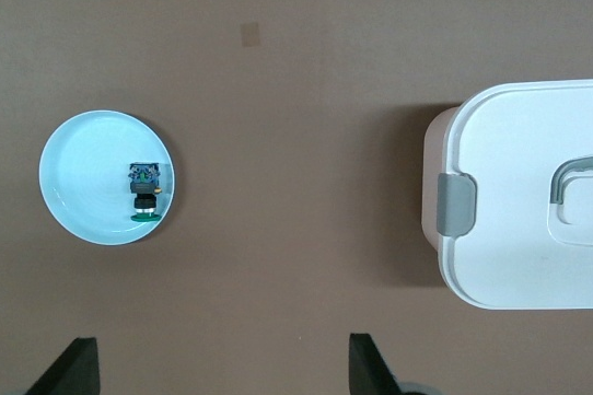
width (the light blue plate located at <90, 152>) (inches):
7
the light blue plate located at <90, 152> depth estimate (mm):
582
